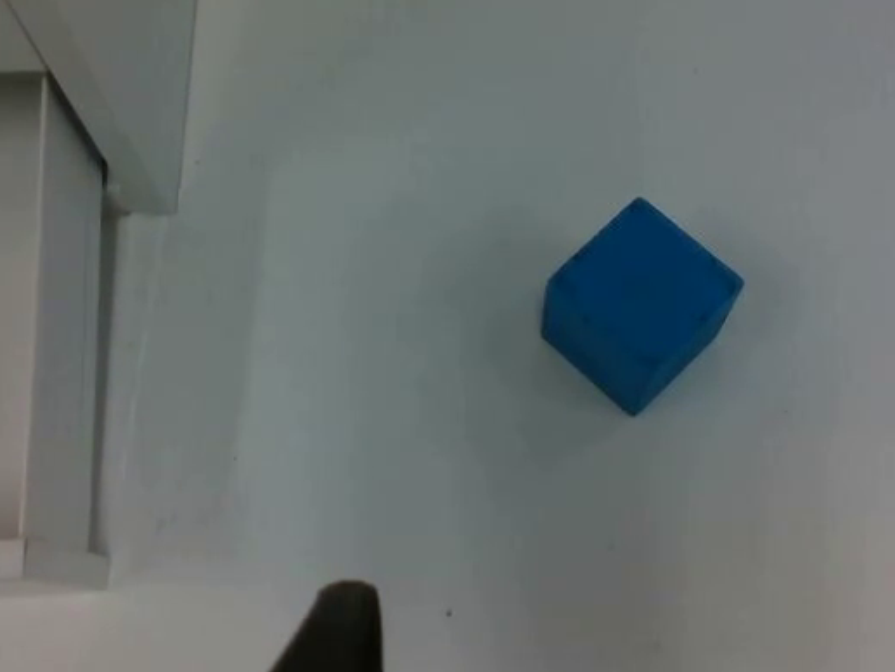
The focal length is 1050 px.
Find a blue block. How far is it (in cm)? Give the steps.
Pixel: (644, 297)
Edge pixels: (575, 365), (697, 243)
Size in the image = sqrt((697 - 575)^2 + (365 - 243)^2) = 173 px
Real size: about 6.3 cm
Depth = focal length * real size / size in the image = 1050 * 6.3 / 173 = 38.2 cm
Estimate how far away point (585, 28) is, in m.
0.46
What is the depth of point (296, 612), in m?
0.37
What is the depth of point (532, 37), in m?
0.46
